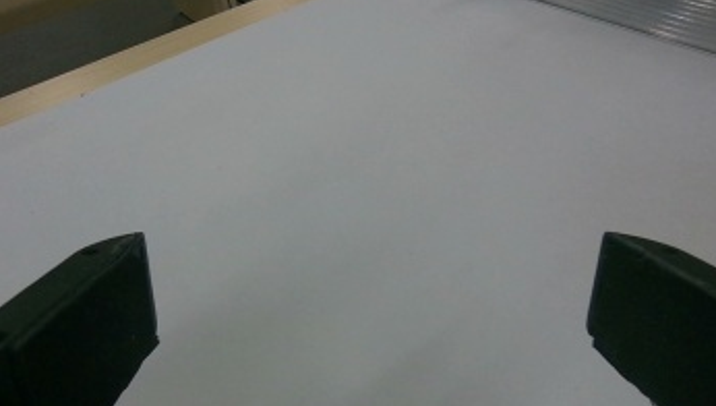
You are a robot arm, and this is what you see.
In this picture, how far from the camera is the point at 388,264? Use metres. 0.227 metres
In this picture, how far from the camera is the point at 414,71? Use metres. 0.353 metres
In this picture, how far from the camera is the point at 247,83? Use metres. 0.350 metres
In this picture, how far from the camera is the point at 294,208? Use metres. 0.255 metres
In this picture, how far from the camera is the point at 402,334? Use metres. 0.199 metres
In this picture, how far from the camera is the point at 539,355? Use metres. 0.192 metres
